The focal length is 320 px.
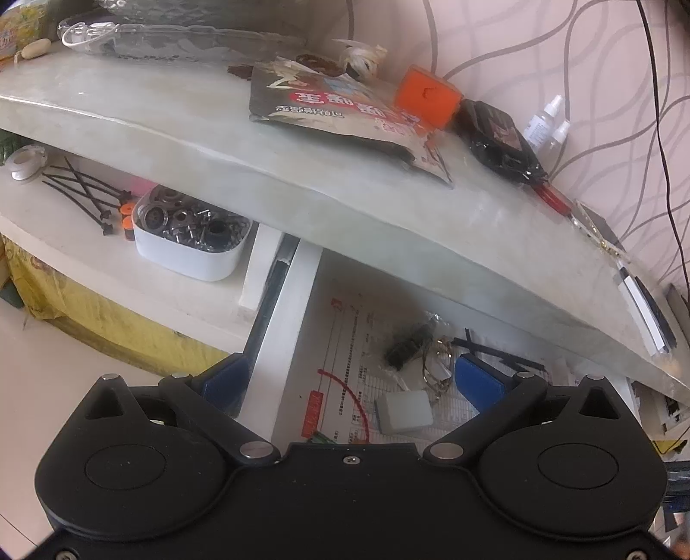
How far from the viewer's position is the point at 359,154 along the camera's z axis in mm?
194

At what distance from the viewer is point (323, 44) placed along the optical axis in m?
0.387

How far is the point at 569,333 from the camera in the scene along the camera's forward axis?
195mm

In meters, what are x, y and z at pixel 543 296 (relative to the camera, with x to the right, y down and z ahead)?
(0.122, 0.011, 0.178)

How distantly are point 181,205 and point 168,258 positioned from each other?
0.156ft

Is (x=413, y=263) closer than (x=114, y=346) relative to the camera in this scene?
Yes

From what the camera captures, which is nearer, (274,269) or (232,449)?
(232,449)

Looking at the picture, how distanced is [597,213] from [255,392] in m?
0.643

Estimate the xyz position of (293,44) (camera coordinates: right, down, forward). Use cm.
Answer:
(-6.0, -24.6, 26.8)

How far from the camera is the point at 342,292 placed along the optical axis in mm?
305

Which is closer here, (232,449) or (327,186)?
(232,449)

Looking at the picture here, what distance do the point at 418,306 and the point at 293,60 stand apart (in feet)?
1.003

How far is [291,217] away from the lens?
0.161 metres

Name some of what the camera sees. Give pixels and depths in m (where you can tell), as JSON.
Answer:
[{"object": "worktop", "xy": [301, 172], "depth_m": 0.155}, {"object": "open drawer", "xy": [301, 310], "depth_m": 0.174}, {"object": "countertop", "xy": [215, 142], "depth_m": 0.145}, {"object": "key ring", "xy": [436, 366]}, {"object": "eraser block", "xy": [404, 411], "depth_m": 0.230}]

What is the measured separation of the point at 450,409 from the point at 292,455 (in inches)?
8.94

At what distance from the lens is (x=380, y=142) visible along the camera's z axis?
0.202 meters

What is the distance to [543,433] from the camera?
60mm

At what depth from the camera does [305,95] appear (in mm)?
208
